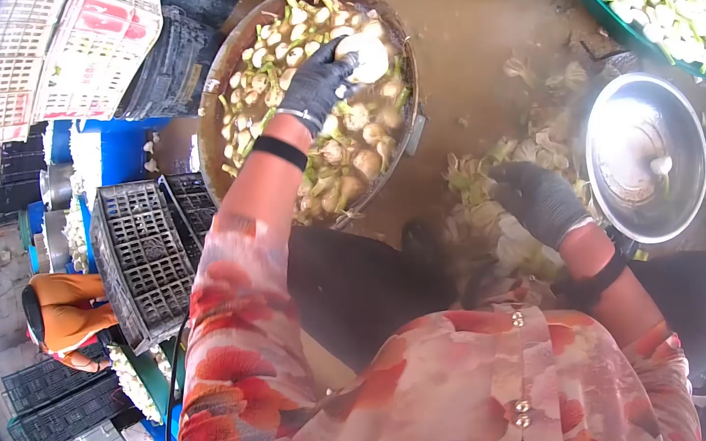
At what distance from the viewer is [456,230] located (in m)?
0.674

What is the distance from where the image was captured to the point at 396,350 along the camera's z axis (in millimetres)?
252

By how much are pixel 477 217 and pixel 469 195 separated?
0.050 metres

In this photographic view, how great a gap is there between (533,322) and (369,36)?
0.401m

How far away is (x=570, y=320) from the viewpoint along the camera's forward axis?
0.210 metres

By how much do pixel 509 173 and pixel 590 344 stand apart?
9.02 inches

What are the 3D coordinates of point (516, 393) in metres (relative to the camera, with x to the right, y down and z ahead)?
(0.111, 0.125, 0.162)

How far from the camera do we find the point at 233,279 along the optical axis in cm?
27.4

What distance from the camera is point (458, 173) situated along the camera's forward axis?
63.0 cm

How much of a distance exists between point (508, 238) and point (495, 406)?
38.8 centimetres

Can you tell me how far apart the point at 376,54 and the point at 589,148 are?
1.403 ft

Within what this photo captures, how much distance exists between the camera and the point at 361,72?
365 mm

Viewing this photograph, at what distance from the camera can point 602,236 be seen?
0.250m

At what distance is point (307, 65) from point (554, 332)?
404 millimetres

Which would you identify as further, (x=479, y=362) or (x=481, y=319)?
(x=481, y=319)

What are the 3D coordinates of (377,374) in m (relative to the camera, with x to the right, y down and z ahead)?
(0.017, 0.130, 0.228)

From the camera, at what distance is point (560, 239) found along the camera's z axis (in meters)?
0.273

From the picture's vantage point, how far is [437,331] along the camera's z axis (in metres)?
0.250

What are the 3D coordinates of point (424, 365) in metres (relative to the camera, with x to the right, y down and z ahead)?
(0.053, 0.115, 0.211)
